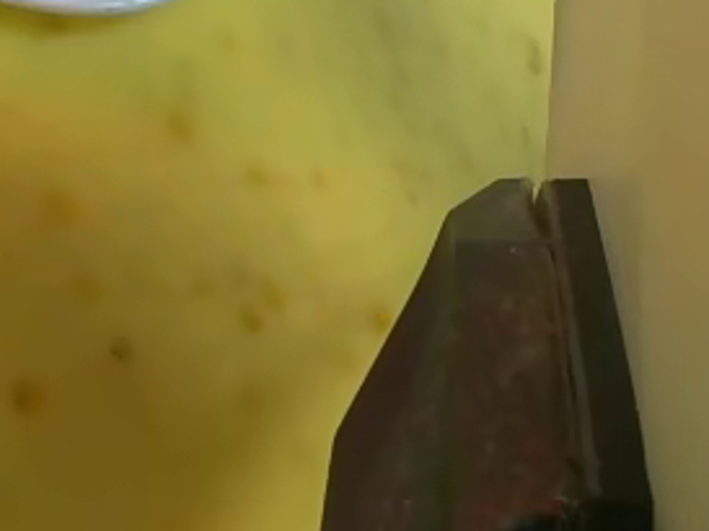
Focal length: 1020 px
- the spot at column 417, row 203 or the spot at column 190, row 366 nearer to camera
Return JSON.
- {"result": "spot at column 190, row 366"}
- Work out how far the spot at column 169, row 94 is from the camera's viewpoint. [m] Return JSON.
- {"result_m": 0.176}
- How far away from the viewer does the spot at column 371, row 60 sit? [m] Return JSON.
- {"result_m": 0.235}
- I need to know which of the spot at column 159, row 428 and the spot at column 327, row 182 is farther from the camera. Return JSON.
- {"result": "spot at column 327, row 182"}
